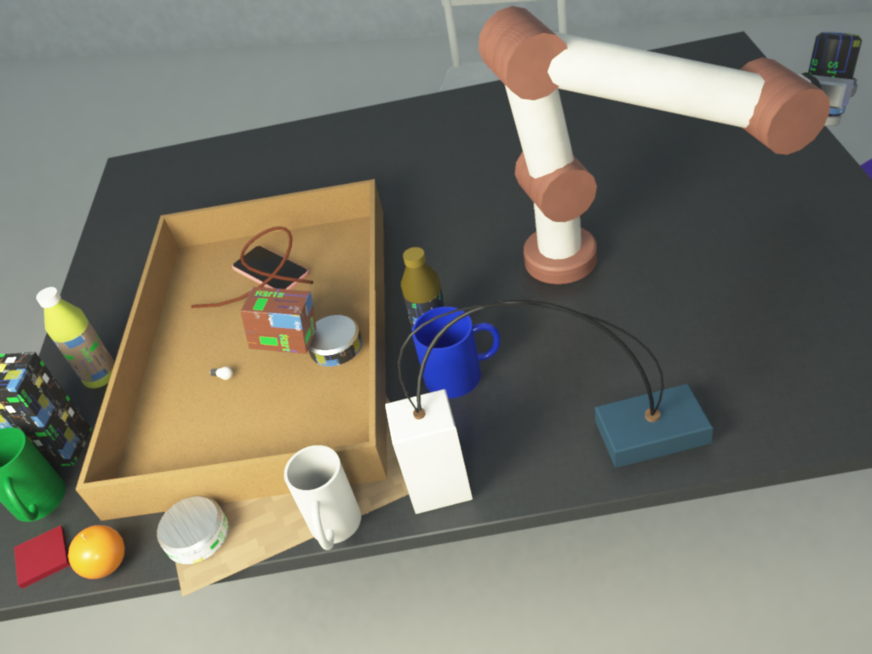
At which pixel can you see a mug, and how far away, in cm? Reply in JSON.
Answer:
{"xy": [324, 500], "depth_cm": 97.5}

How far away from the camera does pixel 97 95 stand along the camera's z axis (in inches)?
168.55

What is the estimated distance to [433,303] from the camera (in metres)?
1.19

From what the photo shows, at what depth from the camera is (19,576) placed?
106.9cm

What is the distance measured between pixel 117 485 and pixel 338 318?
40.4cm

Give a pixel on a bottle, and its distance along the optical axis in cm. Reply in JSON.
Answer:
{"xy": [76, 339], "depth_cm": 124.4}

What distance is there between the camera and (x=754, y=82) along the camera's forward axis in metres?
1.03

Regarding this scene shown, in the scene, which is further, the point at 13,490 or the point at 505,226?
the point at 505,226

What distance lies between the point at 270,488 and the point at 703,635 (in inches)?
46.67

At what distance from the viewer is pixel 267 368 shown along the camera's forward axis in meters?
1.28

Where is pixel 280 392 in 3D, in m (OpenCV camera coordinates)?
(-0.234, 0.100, 1.235)

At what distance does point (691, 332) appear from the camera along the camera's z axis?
119.2cm

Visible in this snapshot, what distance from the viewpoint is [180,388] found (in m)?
1.28

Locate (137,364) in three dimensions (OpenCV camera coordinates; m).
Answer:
(-0.471, 0.060, 1.292)

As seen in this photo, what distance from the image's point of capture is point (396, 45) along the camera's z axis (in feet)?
13.55

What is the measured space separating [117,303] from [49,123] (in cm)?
317.0

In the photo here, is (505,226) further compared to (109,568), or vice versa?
(505,226)

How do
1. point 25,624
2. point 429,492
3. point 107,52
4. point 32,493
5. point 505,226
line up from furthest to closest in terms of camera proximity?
point 107,52
point 25,624
point 505,226
point 32,493
point 429,492

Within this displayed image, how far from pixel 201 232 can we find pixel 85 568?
693 mm
